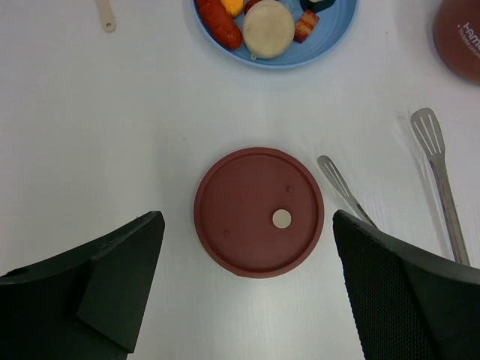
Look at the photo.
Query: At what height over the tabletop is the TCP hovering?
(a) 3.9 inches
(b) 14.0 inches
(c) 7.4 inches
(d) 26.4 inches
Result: (c) 7.4 inches
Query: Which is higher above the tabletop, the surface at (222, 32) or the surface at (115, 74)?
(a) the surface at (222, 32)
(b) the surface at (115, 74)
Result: (a) the surface at (222, 32)
